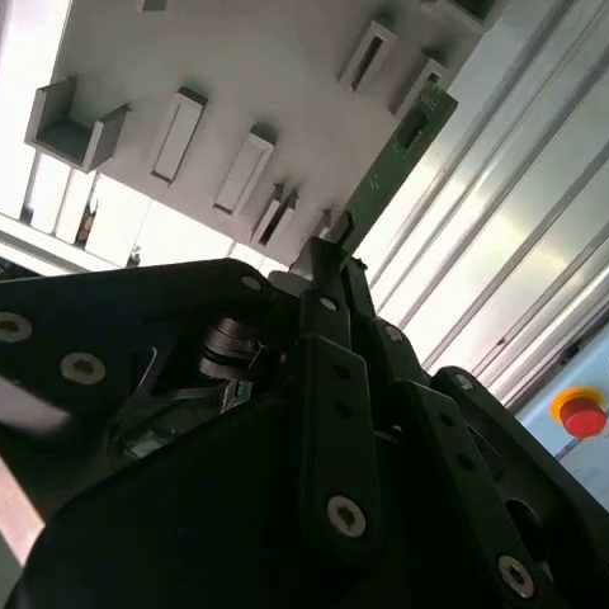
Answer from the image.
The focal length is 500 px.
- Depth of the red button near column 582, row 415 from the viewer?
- 354mm
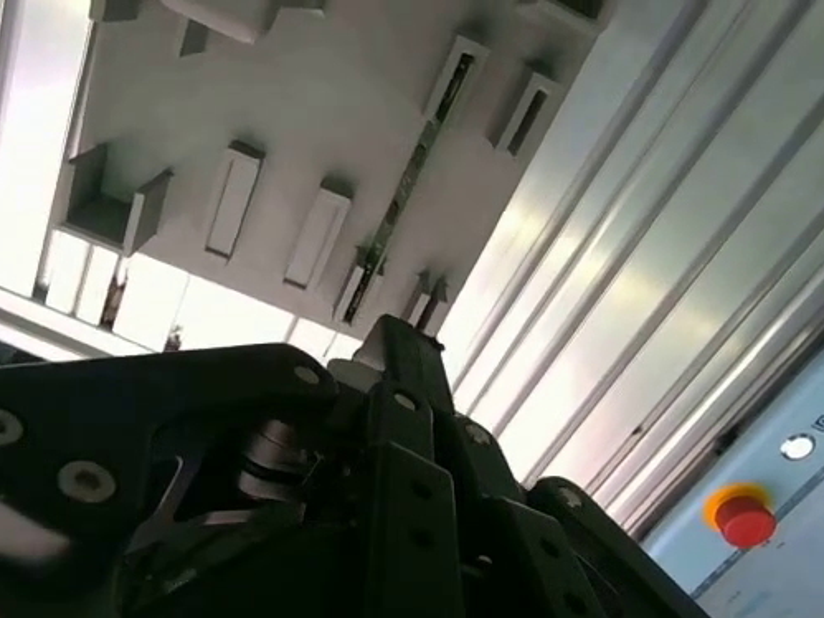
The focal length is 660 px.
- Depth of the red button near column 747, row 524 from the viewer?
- 365mm
